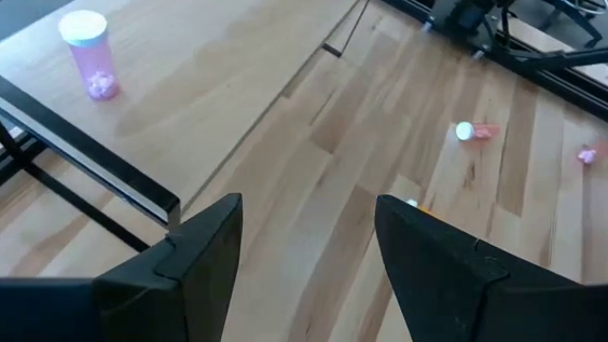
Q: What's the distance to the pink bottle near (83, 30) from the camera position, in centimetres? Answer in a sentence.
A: From the lens, the pink bottle near (83, 30) is about 21.0 centimetres away.
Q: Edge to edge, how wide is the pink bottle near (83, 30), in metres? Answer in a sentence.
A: The real width of the pink bottle near (83, 30) is roughly 0.022 metres.
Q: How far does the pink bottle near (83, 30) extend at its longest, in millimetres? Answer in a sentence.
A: In real life, the pink bottle near (83, 30) is about 62 millimetres long.
